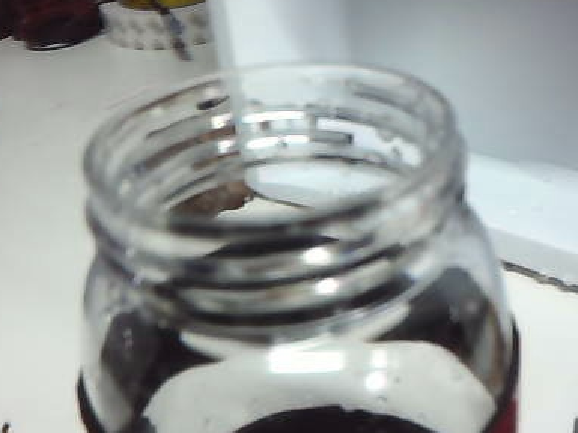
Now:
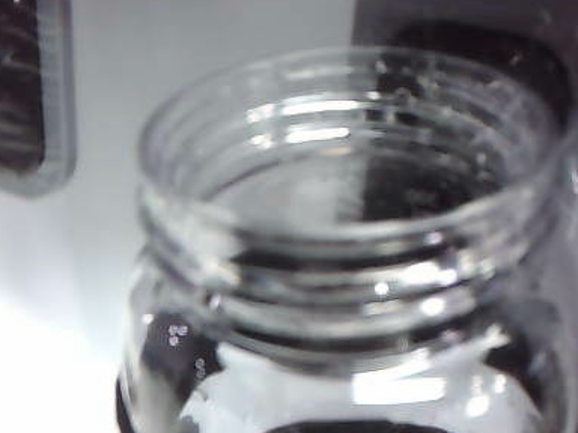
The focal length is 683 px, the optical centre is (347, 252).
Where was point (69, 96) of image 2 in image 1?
out of view
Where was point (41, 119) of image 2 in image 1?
out of view
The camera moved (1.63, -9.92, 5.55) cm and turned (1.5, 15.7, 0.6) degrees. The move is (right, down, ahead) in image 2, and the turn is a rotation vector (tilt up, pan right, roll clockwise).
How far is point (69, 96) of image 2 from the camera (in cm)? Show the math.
In image 1: out of view, so can't triangulate
Depth ≈ 15.2 cm
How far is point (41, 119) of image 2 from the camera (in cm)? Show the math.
In image 1: out of view, so can't triangulate
Depth ≈ 15.3 cm
